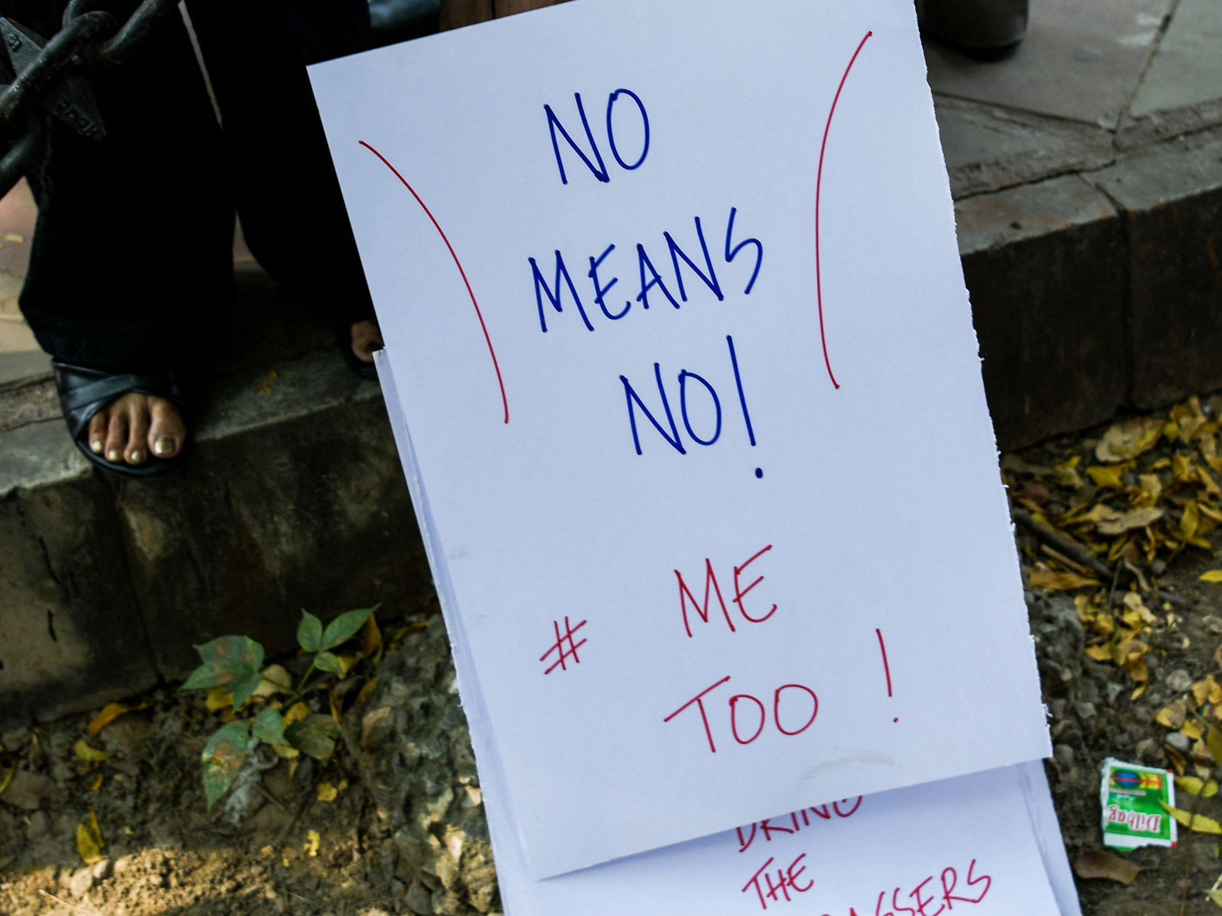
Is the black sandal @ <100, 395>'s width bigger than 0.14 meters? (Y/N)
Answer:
N.
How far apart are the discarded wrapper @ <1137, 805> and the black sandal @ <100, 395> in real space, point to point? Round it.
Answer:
0.9 meters.
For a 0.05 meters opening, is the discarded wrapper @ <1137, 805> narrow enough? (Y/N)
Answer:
N.
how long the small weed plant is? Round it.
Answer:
0.2 meters.
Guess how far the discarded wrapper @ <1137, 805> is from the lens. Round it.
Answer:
1.4 meters.
